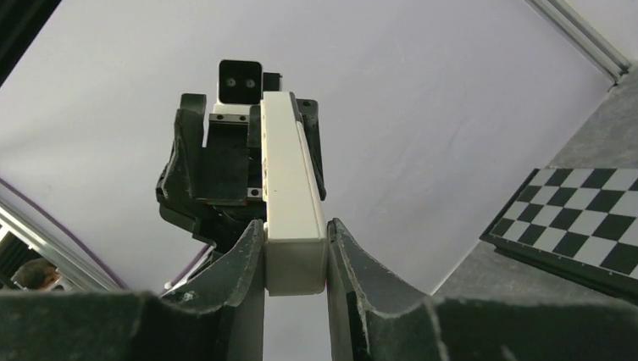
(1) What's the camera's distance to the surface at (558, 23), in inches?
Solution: 29
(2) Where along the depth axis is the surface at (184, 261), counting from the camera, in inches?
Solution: 30
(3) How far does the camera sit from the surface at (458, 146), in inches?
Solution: 30
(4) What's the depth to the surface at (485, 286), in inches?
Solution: 24
